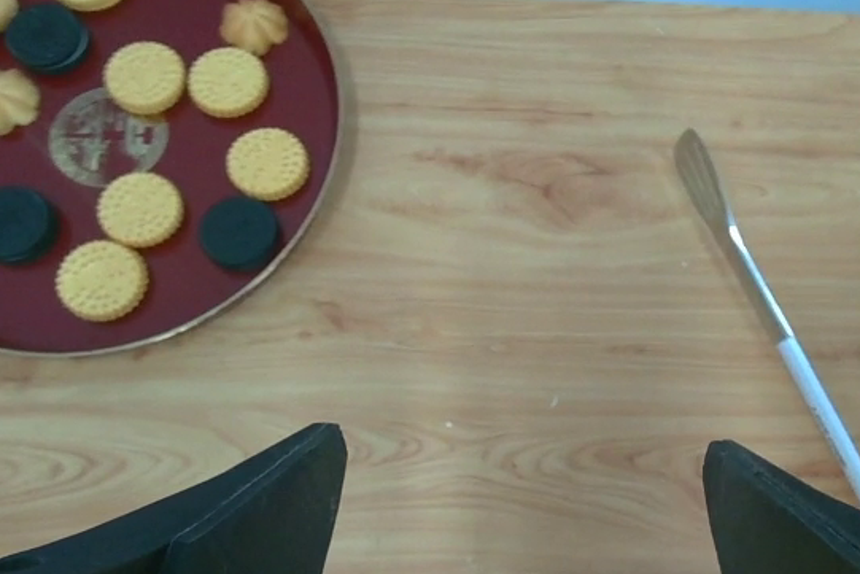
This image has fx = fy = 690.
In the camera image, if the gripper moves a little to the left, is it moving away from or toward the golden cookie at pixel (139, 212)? Toward.
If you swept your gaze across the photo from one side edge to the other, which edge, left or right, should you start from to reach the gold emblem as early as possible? Left.
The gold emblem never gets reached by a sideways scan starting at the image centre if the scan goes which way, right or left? Right.
